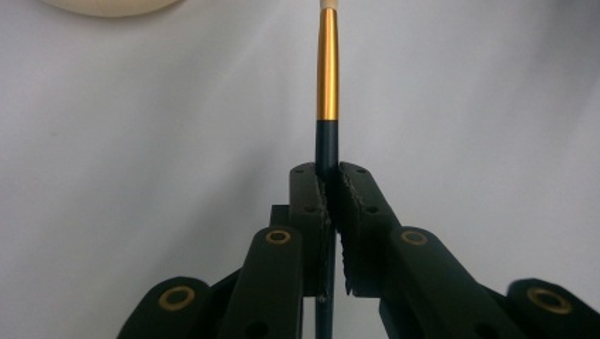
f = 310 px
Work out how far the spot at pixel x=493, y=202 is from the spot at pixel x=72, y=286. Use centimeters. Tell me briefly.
Best guess: 20.4 centimeters.

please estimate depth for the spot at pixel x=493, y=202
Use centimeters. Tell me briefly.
That's 16.3 centimeters.

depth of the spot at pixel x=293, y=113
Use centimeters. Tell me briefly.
I'd say 15.2 centimeters.

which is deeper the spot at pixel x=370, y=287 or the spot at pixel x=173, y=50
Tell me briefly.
The spot at pixel x=173, y=50, it's more distant.

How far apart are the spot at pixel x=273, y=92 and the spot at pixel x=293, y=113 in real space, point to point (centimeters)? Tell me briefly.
Best guess: 1.4 centimeters.

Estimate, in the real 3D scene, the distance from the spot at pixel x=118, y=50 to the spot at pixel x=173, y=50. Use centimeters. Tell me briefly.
2.5 centimeters or so.

